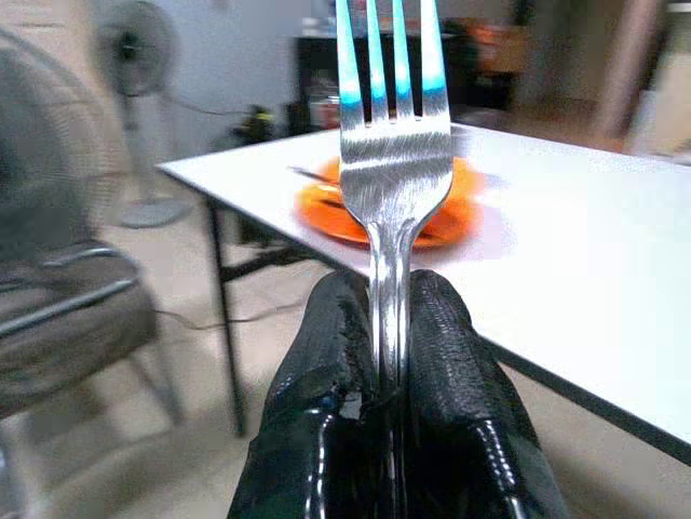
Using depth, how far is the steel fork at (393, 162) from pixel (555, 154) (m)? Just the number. 0.86
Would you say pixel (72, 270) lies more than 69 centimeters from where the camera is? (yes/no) Yes
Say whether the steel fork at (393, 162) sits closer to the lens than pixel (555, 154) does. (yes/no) Yes
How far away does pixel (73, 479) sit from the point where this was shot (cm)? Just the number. 94
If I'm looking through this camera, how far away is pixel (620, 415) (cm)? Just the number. 30
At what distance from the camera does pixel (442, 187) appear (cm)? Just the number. 11
